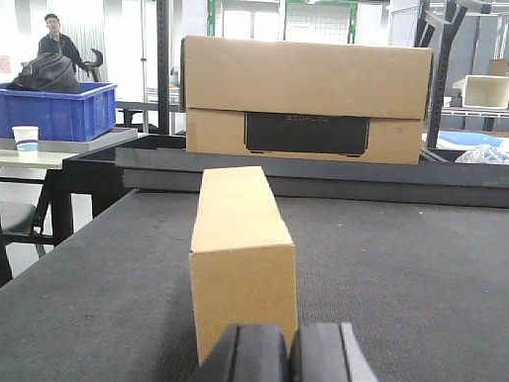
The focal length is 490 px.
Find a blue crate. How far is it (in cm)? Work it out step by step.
Pixel: (69, 118)
Edge pixels: (49, 92), (49, 140)
Size in pixels = 140 - 92 = 48 px
True size ≈ 14.3 cm
Distance from the camera = focal length · true size / size in pixels = 490 · 14.3 / 48 = 146.0 cm
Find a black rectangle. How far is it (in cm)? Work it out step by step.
Pixel: (269, 131)
Edge pixels: (245, 131), (368, 136)
Size in pixels = √((368 - 245)² + (136 - 131)²) = 123 px
True size ≈ 23.7 cm
Distance from the camera = focal length · true size / size in pixels = 490 · 23.7 / 123 = 94.4 cm
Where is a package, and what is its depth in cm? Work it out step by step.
Pixel: (269, 98)
Edge pixels: (184, 93), (425, 106)
Size in pixels = √((425 - 184)² + (106 - 93)²) = 241 px
True size ≈ 45.8 cm
Distance from the camera = focal length · true size / size in pixels = 490 · 45.8 / 241 = 93.1 cm
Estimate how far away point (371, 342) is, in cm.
44.8
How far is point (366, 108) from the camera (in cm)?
92.8
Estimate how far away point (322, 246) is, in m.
0.688
